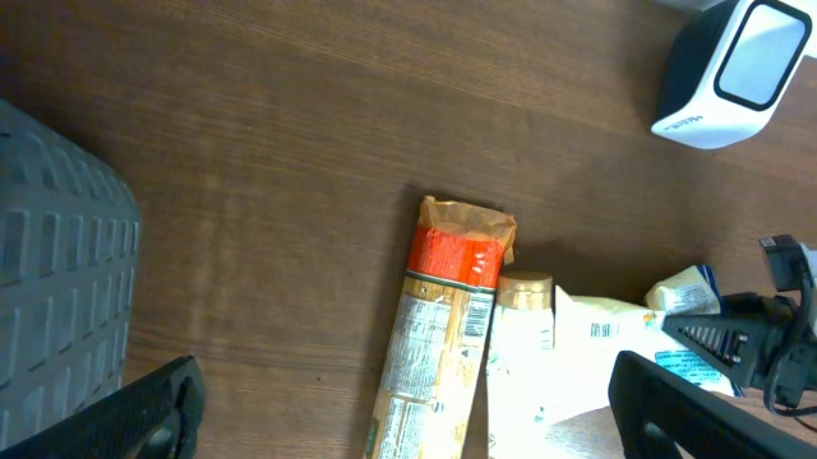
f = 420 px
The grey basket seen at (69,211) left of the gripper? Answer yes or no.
Yes
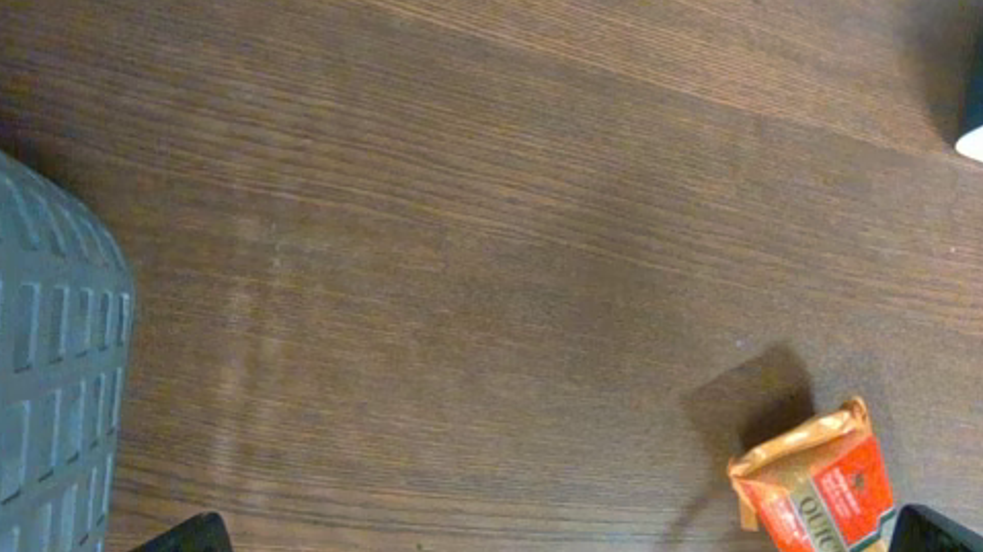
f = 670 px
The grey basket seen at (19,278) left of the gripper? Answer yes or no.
Yes
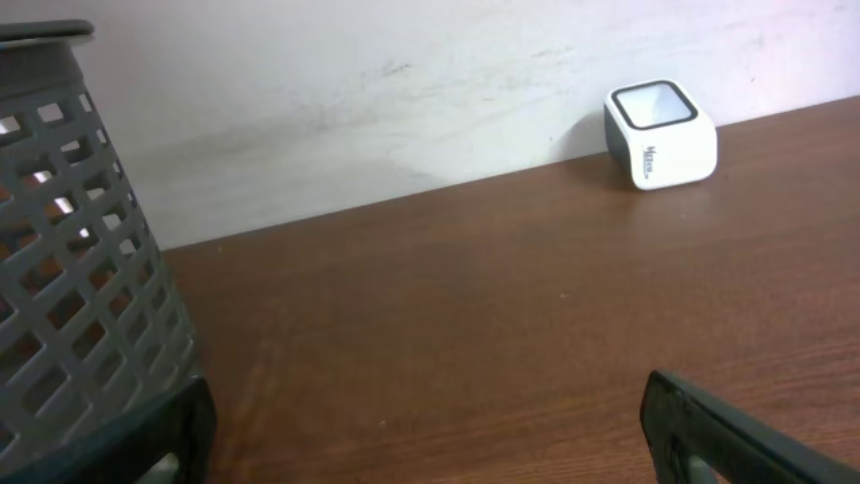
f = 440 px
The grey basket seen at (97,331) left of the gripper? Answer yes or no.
Yes
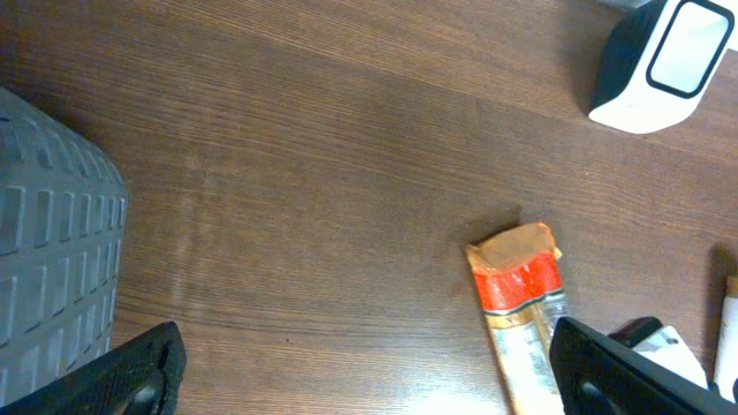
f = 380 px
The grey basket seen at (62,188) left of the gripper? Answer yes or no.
Yes
